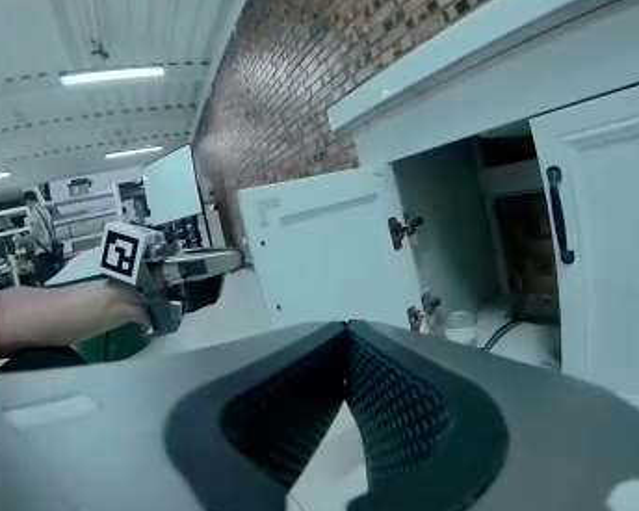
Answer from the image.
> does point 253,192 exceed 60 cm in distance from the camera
No.
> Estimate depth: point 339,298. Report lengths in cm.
46.7 cm.
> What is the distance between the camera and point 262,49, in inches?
69.3 in.
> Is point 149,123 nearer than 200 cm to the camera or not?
No.
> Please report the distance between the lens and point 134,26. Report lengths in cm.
200.1 cm.
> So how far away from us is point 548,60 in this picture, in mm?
211 mm.
